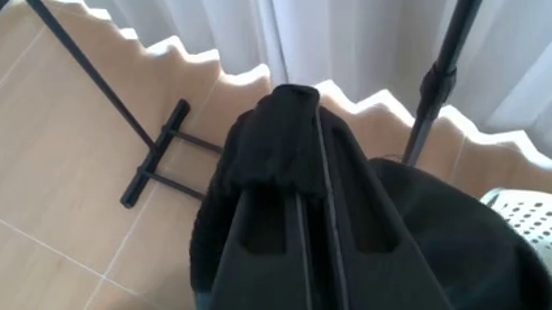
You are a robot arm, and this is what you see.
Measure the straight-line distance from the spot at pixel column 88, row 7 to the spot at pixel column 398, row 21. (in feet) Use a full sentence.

The spot at pixel column 88, row 7 and the spot at pixel column 398, row 21 are 4.3 ft apart.

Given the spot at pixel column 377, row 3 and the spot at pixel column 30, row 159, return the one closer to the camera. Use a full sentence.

Looking at the spot at pixel column 377, row 3 and the spot at pixel column 30, row 159, the camera sits closer to the spot at pixel column 377, row 3.

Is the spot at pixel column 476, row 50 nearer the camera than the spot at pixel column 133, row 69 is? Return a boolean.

true

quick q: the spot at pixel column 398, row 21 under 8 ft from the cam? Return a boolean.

true

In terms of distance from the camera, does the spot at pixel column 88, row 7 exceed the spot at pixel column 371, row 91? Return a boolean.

true

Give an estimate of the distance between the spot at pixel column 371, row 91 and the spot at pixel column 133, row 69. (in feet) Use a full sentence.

Taking depth into account, the spot at pixel column 371, row 91 and the spot at pixel column 133, row 69 are 2.9 ft apart.

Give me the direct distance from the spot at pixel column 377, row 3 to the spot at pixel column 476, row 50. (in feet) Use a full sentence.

Measured point to point, the spot at pixel column 377, row 3 and the spot at pixel column 476, row 50 are 0.9 ft apart.

